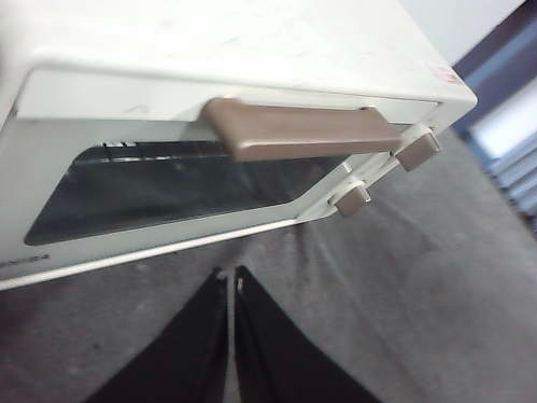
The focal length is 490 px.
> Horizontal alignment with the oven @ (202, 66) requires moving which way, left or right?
Left.
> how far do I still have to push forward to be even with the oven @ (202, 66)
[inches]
Roughly 2.7 inches.
